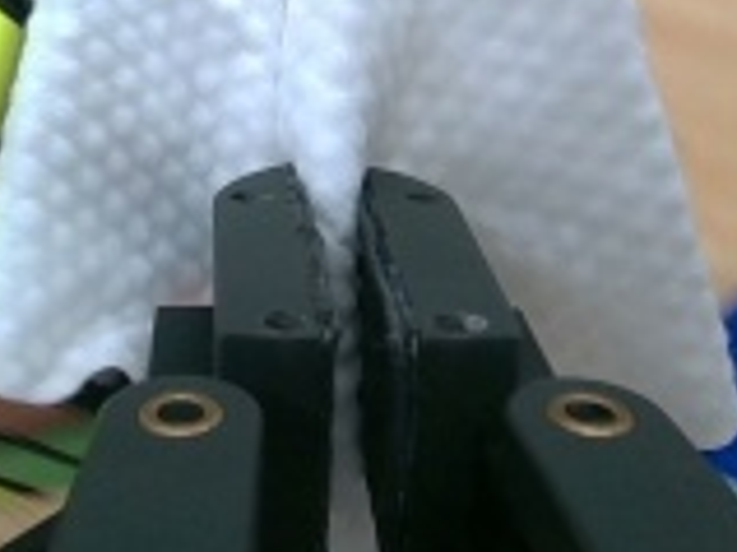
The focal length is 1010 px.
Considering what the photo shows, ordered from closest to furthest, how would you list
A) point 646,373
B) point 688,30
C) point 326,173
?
point 326,173, point 646,373, point 688,30

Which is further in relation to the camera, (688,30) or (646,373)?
(688,30)

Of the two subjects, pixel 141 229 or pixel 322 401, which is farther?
pixel 141 229

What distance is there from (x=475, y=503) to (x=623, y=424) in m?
0.01

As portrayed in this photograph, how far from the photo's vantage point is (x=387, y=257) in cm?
8.9

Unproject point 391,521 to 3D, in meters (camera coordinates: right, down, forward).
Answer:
(0.002, 0.019, 0.082)

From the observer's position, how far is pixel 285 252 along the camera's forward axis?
3.40 inches

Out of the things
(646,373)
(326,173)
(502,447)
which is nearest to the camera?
(502,447)

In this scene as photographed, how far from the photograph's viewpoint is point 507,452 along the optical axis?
7.2 centimetres

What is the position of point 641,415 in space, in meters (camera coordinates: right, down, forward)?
(0.018, 0.009, 0.073)

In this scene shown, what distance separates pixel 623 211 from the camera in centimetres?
11.7

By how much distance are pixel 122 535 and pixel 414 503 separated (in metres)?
0.03

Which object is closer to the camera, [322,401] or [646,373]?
[322,401]

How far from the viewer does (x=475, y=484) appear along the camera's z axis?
7.9 cm

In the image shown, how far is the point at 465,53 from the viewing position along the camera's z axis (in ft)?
0.36

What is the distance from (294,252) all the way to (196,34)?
0.04 m

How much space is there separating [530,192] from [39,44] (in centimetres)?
5.8

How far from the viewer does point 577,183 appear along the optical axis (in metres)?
0.12

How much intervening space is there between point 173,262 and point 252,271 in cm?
3.1

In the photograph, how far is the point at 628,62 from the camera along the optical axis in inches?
4.36

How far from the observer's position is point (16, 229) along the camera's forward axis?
0.10m

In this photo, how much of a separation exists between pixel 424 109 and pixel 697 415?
5.3 cm

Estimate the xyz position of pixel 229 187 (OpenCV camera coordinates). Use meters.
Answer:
(-0.014, -0.009, 0.097)
